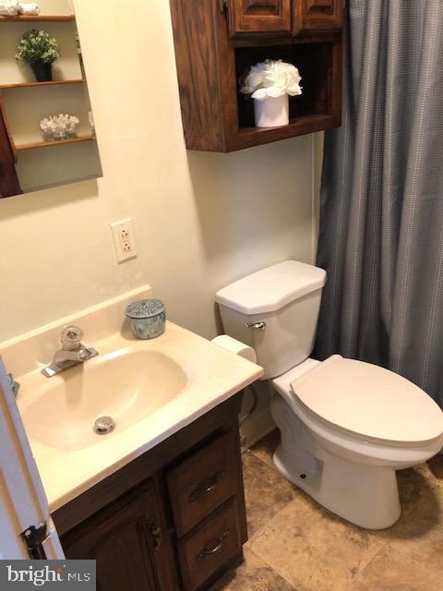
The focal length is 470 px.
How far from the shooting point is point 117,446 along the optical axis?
96 cm

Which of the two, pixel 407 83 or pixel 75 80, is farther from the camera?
pixel 407 83

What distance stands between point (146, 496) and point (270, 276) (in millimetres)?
911

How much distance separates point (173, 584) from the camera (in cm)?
127

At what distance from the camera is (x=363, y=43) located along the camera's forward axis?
1.51 meters

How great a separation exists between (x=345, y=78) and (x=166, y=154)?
28.3 inches

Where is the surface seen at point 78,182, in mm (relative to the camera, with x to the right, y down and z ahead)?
(-372, -295, 1224)

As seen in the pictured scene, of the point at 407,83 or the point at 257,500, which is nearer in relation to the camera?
the point at 407,83

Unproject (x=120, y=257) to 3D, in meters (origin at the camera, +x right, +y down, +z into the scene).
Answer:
(-0.29, -0.11, 1.37)

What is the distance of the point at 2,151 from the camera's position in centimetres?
107

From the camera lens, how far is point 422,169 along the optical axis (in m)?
1.52

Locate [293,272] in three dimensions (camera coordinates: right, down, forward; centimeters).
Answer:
(27, -8, 174)

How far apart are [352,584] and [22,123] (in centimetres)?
161

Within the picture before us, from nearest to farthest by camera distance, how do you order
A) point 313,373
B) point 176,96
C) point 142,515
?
point 142,515, point 176,96, point 313,373

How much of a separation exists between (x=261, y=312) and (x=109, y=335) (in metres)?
0.50

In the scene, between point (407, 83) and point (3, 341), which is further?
point (407, 83)

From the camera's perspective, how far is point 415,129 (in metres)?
1.48

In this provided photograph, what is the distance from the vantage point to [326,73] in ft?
5.01

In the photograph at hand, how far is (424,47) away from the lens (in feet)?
4.55

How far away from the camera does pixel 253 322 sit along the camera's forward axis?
1.57 m

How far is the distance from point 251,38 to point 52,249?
0.77m

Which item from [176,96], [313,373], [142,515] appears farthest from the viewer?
[313,373]

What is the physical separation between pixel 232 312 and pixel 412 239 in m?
0.67
